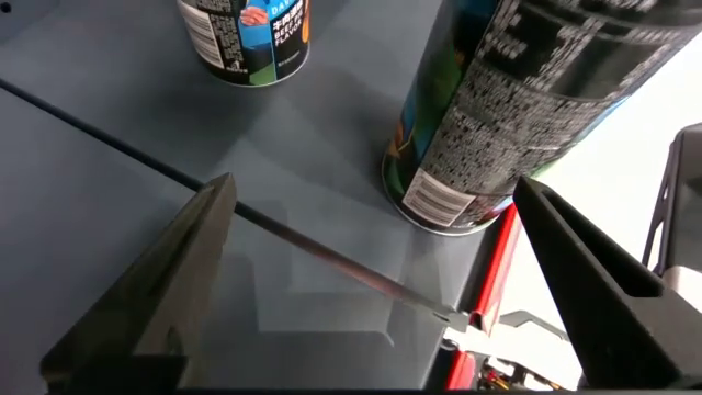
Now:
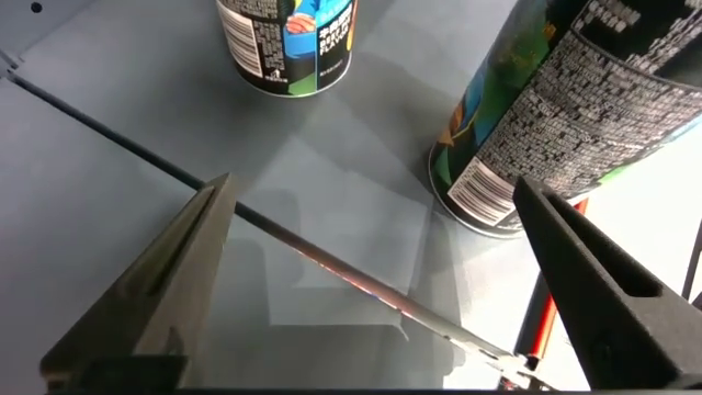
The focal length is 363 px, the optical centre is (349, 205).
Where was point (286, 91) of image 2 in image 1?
[248, 81]
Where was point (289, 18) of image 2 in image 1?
[242, 11]
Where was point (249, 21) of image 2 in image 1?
[206, 15]
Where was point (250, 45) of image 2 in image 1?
[209, 38]
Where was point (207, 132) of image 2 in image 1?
[174, 121]
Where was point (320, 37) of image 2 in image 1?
[274, 29]
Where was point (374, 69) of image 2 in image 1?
[331, 60]
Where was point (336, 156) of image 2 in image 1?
[294, 140]
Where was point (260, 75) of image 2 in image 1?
[221, 66]
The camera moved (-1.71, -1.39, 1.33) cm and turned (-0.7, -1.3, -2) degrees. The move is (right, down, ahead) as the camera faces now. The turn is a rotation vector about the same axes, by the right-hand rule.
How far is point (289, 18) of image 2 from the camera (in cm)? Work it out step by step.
Match in image 1: (242, 11)
Lens distortion: small
With the camera's turn undone = (242, 11) rotated by (0.7, 1.3, 2) degrees = (257, 3)
Disparity in x = 257 - 289 = -32 px
Pixels from centre = 257 - 349 = -92 px
Depth = (focal length * move right - pixels from centre * move ahead) / disparity = (363 * (-1.71) - (-92) * 1.33) / (-32) = (-620.73 - (-122.36)) / (-32) = -498.37 / (-32) = 15.6 cm
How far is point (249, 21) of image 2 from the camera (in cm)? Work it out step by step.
Match in image 1: (206, 15)
Lens distortion: small
With the camera's turn undone = (206, 15) rotated by (0.7, 1.3, 2) degrees = (221, 6)
Disparity in x = 221 - 249 = -28 px
Pixels from centre = 221 - 349 = -128 px
Depth = (focal length * move right - pixels from centre * move ahead) / disparity = (363 * (-1.71) - (-128) * 1.33) / (-28) = (-620.73 - (-170.24)) / (-28) = -450.49 / (-28) = 16.1 cm
